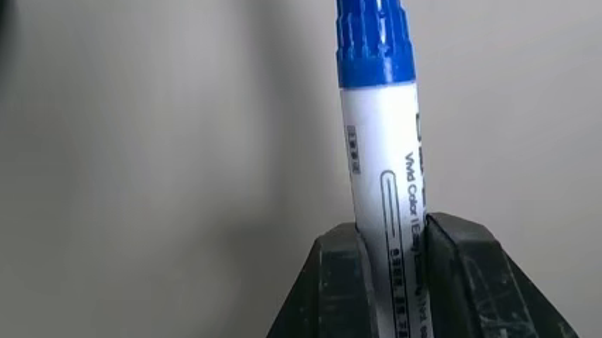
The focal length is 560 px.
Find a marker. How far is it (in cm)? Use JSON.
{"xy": [377, 71], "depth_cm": 9.0}
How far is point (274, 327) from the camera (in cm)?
7.3
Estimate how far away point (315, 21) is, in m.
0.13
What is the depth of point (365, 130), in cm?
9.1
